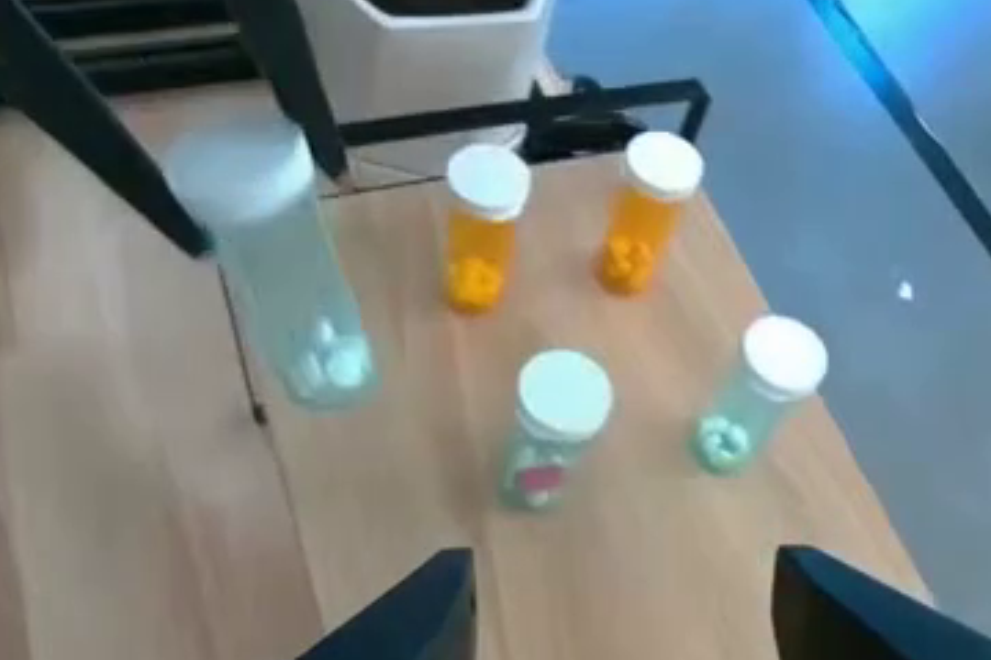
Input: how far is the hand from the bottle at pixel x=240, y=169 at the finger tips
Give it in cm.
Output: 11.1 cm
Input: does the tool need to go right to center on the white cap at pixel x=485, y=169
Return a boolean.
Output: False
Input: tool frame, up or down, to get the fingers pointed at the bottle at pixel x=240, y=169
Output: Up
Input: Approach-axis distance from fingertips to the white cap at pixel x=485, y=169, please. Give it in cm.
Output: 19.9 cm
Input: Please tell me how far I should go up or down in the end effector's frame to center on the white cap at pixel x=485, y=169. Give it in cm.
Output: Up: 3.4 cm
